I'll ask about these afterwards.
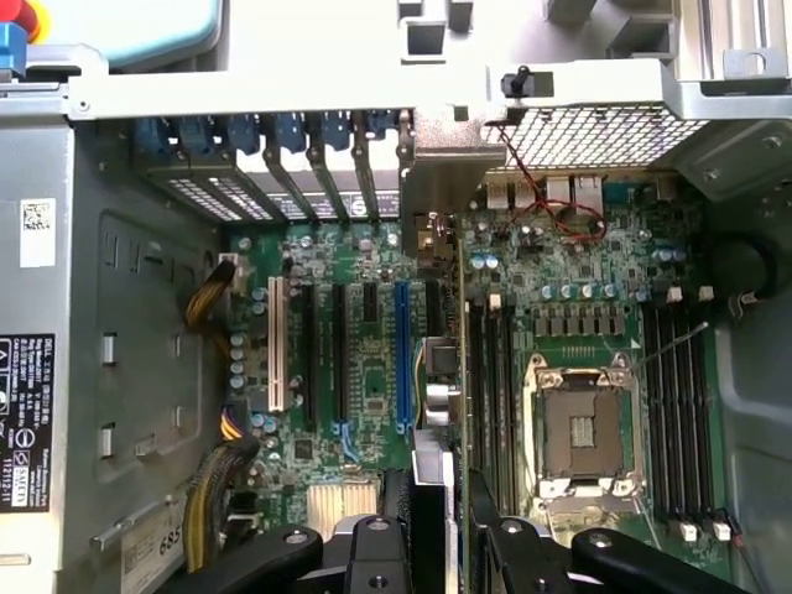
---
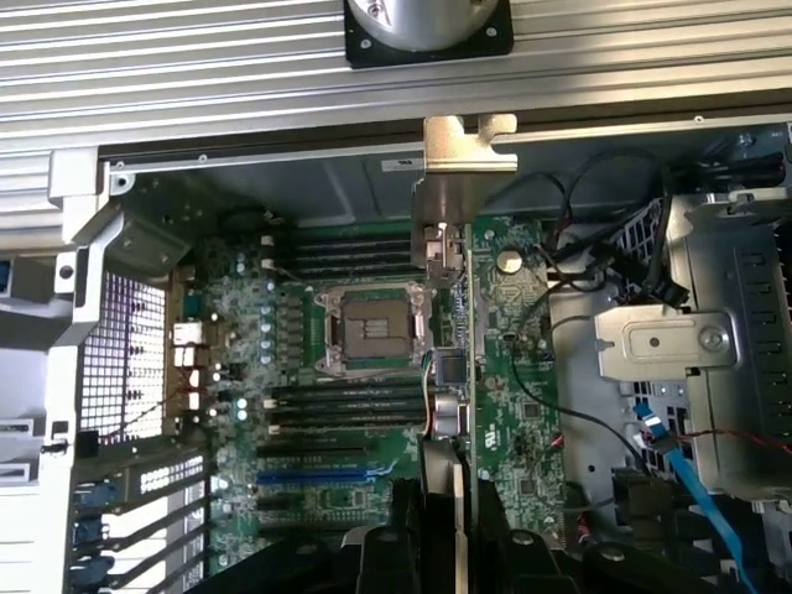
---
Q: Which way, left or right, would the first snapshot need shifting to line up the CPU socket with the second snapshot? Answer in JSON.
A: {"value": "left"}
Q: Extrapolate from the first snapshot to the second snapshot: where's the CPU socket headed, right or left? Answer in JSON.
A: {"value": "left"}
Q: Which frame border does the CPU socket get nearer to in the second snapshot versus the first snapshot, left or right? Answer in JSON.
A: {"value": "left"}
